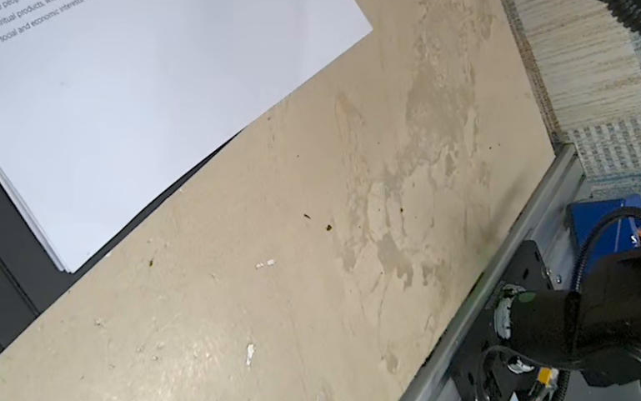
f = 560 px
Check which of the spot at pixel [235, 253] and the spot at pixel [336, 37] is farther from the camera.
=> the spot at pixel [336, 37]
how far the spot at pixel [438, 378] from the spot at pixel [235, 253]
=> about 21.9 cm
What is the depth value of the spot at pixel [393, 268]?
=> about 44.3 cm
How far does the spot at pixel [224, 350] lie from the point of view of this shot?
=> about 32.2 cm
